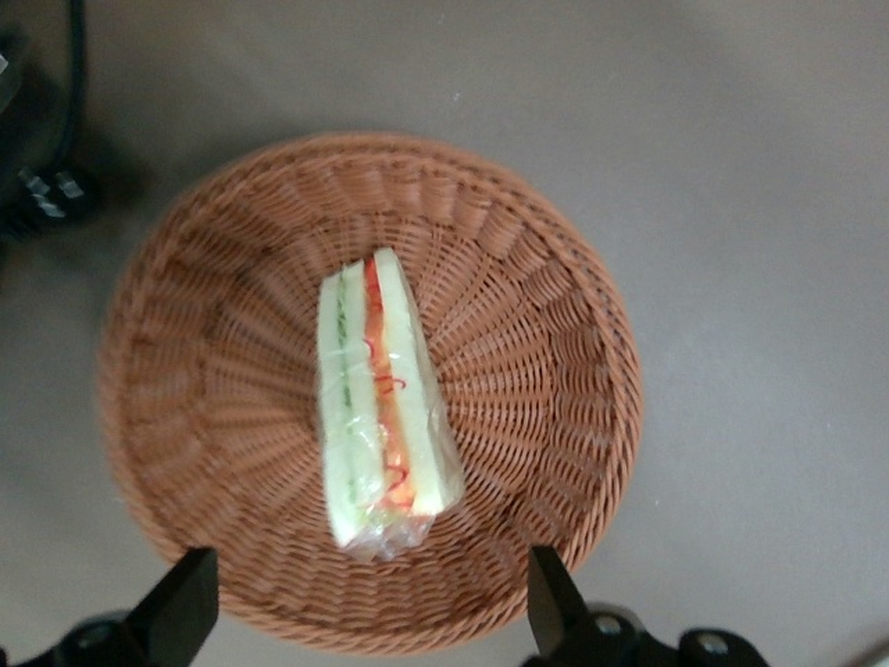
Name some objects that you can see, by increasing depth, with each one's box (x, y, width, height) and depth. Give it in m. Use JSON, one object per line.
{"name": "wrapped sandwich", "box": [317, 249, 147, 310], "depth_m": 0.267}
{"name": "brown wicker basket", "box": [100, 133, 542, 521], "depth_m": 0.305}

